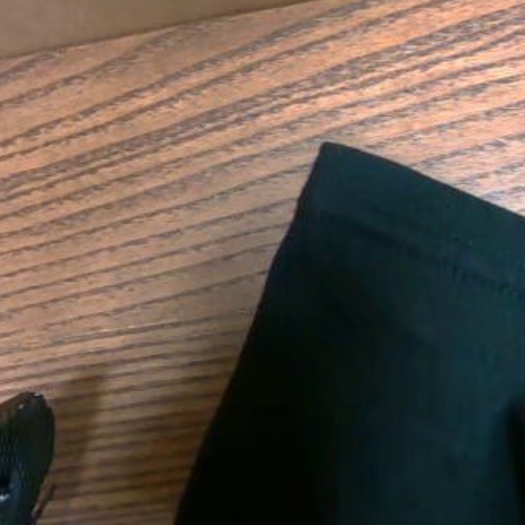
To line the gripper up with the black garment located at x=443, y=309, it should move 3 cm to the right and 1 cm up.
